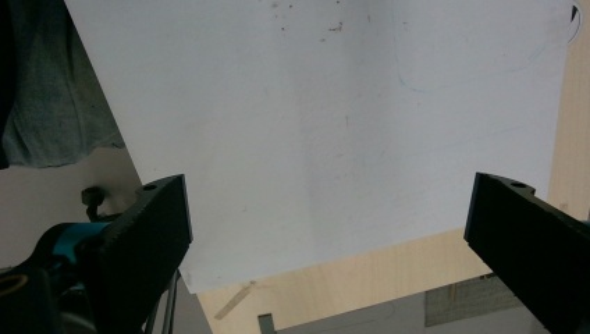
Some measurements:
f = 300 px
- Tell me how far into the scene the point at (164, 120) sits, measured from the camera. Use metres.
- 0.306 m
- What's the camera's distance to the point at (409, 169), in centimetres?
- 36.4 cm
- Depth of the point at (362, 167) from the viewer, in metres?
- 0.354 m
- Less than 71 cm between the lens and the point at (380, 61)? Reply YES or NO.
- YES
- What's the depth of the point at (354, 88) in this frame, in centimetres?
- 32.0 cm
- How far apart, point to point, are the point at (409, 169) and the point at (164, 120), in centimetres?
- 28.1 cm
